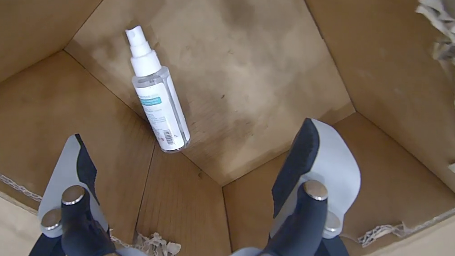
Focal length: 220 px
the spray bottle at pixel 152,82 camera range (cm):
21.5
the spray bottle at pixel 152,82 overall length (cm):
13.8
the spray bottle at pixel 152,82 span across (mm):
37
